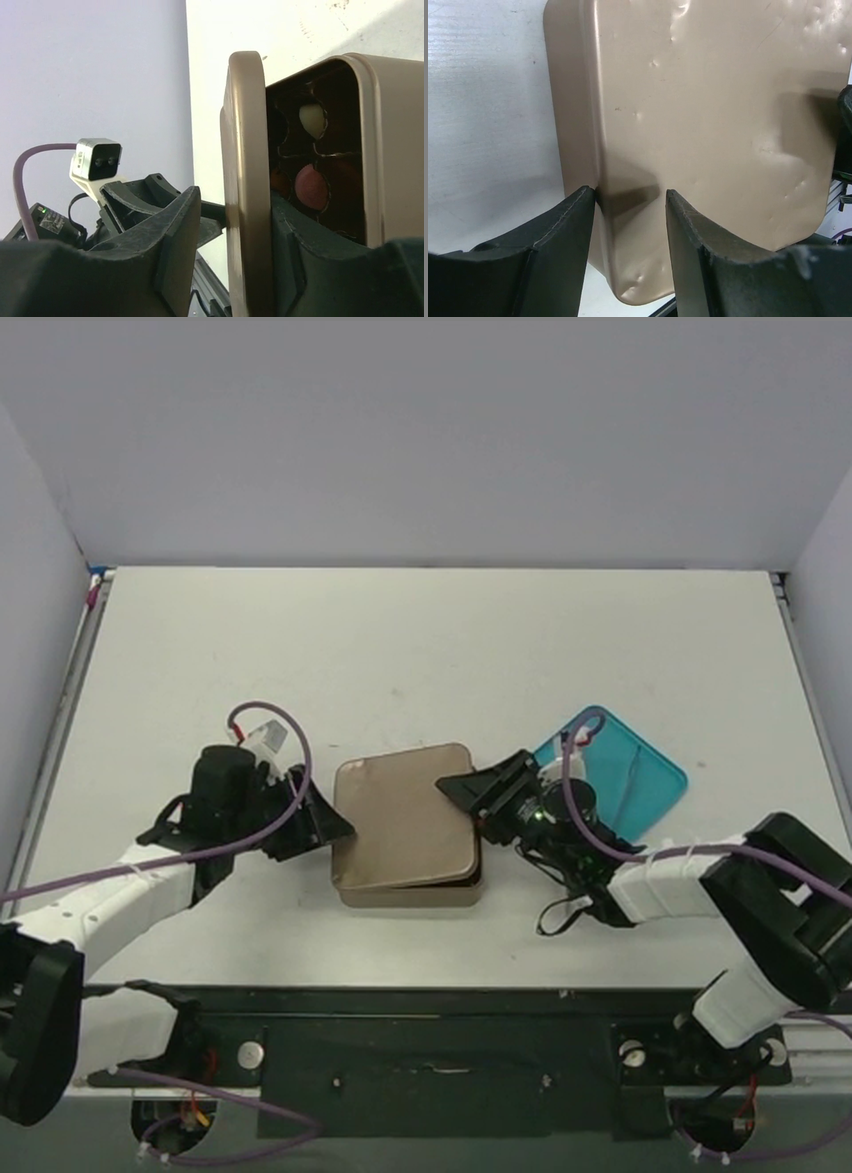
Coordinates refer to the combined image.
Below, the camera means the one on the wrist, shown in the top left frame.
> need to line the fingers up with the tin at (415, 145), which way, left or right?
Easy: right.
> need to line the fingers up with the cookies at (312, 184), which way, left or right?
Easy: right.
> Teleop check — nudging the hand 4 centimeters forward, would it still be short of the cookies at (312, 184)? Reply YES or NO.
NO
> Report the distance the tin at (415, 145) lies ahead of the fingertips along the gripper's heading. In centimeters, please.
0.5 centimeters ahead.
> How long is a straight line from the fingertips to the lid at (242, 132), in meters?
It measures 0.046 meters.
